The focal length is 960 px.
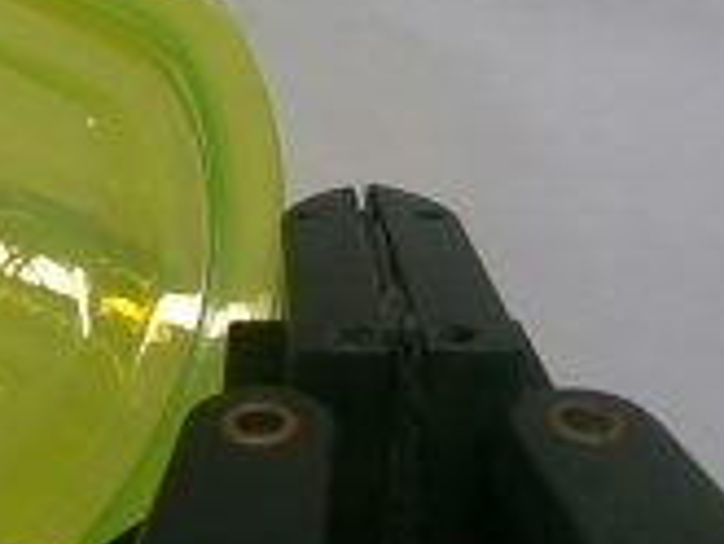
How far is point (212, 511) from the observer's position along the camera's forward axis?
6.3cm

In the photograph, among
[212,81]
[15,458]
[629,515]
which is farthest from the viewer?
[212,81]

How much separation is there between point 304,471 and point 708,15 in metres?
0.15

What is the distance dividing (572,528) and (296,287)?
0.04 m

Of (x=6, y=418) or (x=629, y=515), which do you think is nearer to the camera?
(x=629, y=515)

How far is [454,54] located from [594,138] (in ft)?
0.10

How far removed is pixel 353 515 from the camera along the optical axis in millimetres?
81

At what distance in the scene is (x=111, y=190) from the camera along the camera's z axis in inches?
6.57

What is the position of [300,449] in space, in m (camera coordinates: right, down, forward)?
(-0.005, 0.013, 0.070)

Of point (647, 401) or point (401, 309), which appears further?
point (647, 401)

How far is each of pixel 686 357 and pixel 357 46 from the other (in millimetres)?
81

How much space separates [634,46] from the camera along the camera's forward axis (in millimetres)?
183

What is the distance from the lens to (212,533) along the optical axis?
61mm

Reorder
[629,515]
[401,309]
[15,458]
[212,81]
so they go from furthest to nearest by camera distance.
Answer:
[212,81]
[15,458]
[401,309]
[629,515]

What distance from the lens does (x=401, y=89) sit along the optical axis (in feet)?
0.59

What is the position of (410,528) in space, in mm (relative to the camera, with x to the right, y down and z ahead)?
(4, 21, 81)

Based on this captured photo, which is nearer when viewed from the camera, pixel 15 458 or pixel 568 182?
pixel 15 458

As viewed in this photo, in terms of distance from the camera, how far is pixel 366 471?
8.2 centimetres

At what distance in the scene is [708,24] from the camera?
186 mm

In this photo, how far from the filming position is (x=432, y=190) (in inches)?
6.77

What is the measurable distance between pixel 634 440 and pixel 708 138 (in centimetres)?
11.8

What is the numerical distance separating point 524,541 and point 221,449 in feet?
0.08

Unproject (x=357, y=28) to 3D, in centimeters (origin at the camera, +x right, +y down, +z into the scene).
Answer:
(-0.1, -4.8, 18.4)
